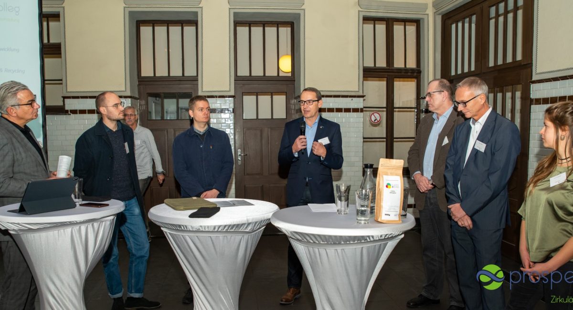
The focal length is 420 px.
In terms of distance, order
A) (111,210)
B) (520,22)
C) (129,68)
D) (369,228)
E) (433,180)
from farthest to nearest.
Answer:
1. (129,68)
2. (520,22)
3. (433,180)
4. (111,210)
5. (369,228)

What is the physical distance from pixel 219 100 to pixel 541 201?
15.1ft

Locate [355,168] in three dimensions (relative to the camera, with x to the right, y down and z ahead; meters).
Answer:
(1.01, 0.19, 6.14)

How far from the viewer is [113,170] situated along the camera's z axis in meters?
3.19

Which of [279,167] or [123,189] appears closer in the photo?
[123,189]

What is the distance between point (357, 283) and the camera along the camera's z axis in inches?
83.2

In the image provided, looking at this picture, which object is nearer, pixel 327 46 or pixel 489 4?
pixel 489 4

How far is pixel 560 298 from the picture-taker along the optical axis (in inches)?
81.4

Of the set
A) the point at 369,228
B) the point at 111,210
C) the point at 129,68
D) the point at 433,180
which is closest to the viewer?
the point at 369,228

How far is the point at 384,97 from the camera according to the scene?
6.41 m

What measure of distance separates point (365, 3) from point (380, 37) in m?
0.59

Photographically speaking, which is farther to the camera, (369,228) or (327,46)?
(327,46)

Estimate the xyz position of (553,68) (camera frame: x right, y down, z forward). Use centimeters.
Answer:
(253, -82, 396)

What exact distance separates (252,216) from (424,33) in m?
4.94

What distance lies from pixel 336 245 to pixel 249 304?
1.70m

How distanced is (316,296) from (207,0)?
4.85 metres

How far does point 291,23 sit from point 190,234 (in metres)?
4.68

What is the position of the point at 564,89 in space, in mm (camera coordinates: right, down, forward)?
(2565, -605, 3854)

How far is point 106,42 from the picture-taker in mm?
5809

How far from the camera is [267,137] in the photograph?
6.28 metres

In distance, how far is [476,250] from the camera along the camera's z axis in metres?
2.62

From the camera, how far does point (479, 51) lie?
201 inches

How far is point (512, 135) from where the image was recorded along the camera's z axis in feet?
8.23
